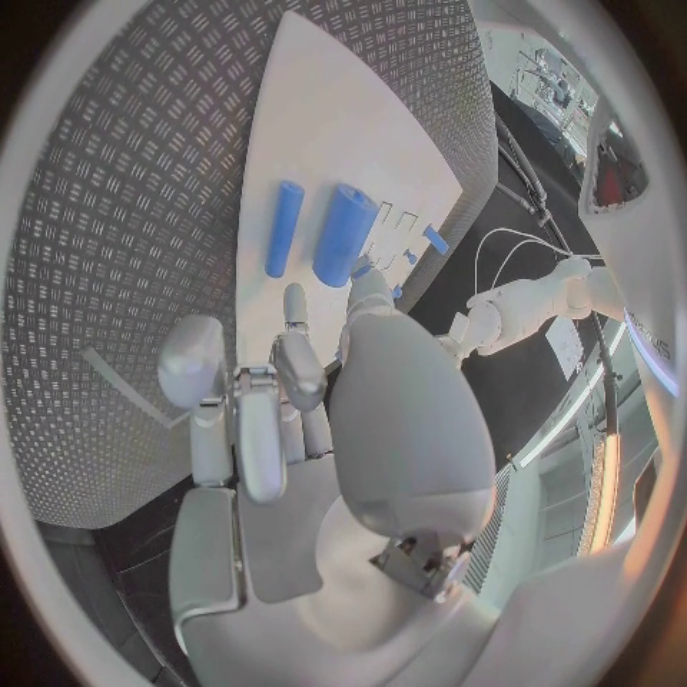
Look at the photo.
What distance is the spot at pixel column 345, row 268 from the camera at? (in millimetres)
Approx. 147 millimetres.
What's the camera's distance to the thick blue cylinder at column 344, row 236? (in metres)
Approx. 0.129 metres.
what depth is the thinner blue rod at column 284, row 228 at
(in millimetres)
Approx. 102 millimetres.
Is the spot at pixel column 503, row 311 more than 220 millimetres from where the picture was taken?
Yes.
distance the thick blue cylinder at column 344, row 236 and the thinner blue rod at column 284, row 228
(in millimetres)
Approx. 45 millimetres.
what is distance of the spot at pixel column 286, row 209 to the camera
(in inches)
Approx. 3.7 inches.
